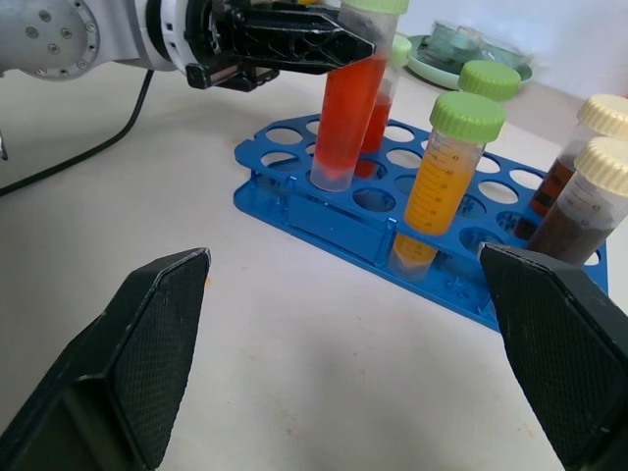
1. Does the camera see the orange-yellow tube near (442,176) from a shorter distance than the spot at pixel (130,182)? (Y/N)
Y
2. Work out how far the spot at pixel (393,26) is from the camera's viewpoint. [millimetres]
Roughly 182 mm from the viewpoint.
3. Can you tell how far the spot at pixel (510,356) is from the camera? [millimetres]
I'd estimate 85 mm.
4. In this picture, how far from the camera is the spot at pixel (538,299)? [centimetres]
That's 7.6 cm.
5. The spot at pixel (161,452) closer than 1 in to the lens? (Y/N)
N
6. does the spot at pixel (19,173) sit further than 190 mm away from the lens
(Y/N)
Y
